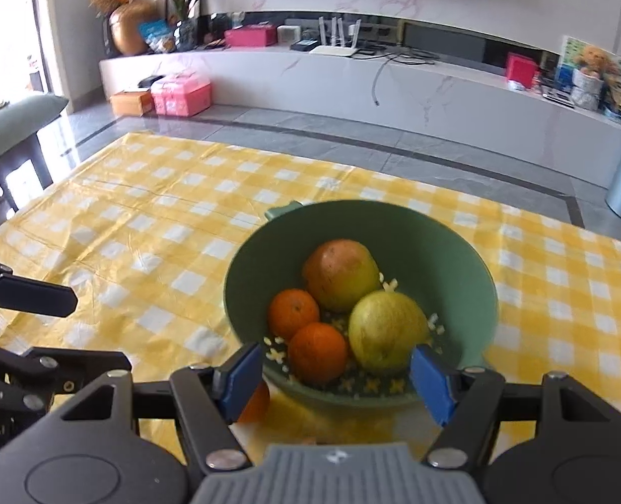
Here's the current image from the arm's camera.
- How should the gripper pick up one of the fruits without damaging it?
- Close the fingers gently around its middle and lift slowly, using just enough force to keep it from slipping.
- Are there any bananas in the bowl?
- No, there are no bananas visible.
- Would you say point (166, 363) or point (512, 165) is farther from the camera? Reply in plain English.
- Farther: point (512, 165)
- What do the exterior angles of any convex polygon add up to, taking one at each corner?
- They always add up to 360 degrees.
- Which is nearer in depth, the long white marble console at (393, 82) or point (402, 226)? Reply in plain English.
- Point (402, 226) is closest.
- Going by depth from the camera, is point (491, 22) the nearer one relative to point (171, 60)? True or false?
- true
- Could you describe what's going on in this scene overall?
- A robot gripper with blue-padded fingers is positioned at a green bowl of round fruit on a table covered with a yellow and white checkered cloth. Behind the table is a gray tiled floor and a long white marble-patterned console holding a router, vases and assorted small items.
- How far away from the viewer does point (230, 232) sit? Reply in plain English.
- About 43.4 cm from the camera.
